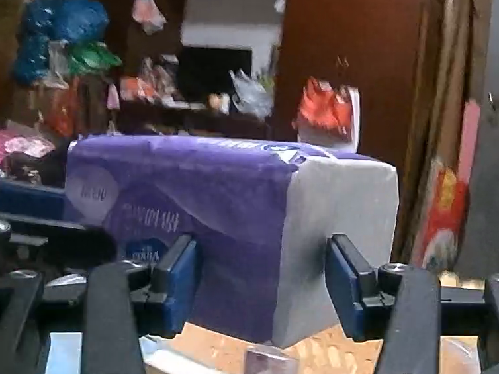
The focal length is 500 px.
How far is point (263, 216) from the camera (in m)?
0.133
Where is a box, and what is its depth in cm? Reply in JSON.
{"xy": [262, 208], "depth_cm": 13.3}
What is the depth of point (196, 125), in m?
3.002
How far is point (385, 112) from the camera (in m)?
2.413
